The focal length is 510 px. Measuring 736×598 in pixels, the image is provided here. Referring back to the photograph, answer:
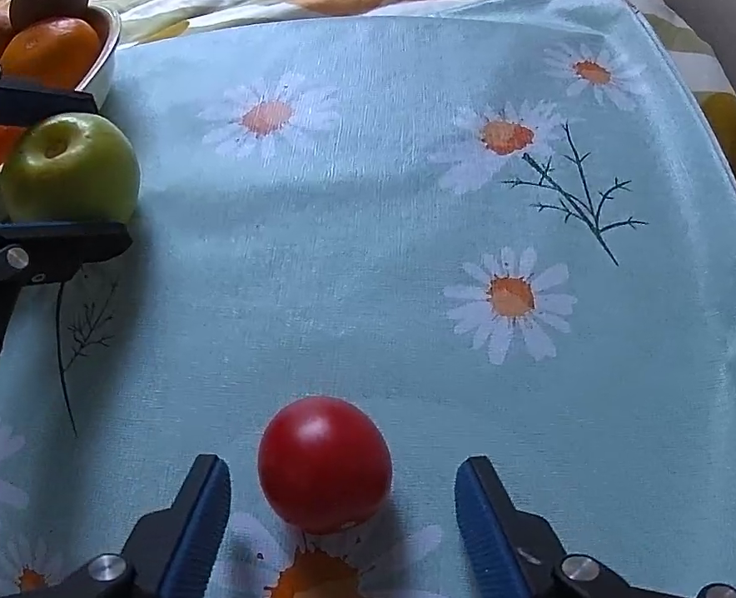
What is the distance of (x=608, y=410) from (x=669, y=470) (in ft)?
0.085

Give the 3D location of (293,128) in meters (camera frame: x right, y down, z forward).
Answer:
(-0.030, -0.070, 0.199)

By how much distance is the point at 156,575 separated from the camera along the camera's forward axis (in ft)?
0.230

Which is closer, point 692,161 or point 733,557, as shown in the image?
point 733,557

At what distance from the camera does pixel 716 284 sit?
14.2 cm

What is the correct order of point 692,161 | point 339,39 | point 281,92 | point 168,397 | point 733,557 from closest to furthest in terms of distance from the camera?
point 733,557, point 168,397, point 692,161, point 281,92, point 339,39

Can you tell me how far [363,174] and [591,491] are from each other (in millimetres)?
129

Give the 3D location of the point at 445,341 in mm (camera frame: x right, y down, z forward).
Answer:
(22, 12, 146)

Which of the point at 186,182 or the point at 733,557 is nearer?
the point at 733,557

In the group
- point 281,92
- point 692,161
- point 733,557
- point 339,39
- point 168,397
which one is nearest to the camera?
point 733,557

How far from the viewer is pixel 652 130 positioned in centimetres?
18.6

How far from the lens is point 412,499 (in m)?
0.124

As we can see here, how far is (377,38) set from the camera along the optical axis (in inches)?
9.14

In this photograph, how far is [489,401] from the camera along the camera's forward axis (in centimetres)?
13.6

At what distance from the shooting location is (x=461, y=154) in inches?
7.26

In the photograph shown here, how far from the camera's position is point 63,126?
5.79 inches

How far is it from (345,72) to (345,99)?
22 millimetres

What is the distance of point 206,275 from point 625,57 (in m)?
0.223

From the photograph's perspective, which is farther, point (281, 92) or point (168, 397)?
point (281, 92)

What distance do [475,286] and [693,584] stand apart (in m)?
0.110

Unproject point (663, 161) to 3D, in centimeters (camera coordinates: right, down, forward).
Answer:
(11.9, -5.7, 17.6)

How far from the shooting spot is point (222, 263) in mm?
167

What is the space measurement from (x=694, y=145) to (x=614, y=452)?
130 mm
